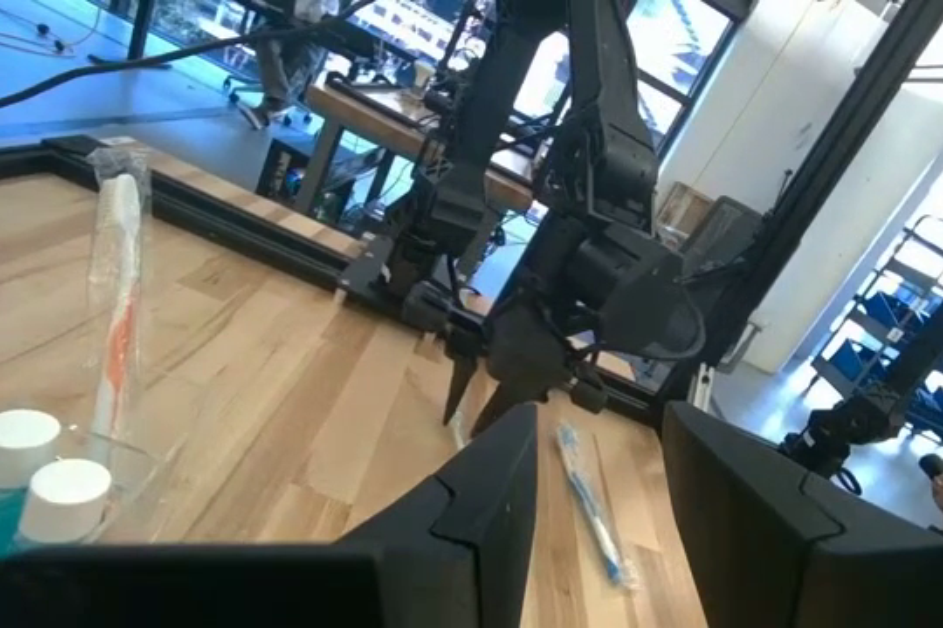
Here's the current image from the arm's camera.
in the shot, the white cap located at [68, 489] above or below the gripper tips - Below
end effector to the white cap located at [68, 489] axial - 7 cm
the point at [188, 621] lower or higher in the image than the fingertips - Lower
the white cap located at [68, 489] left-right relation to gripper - Left
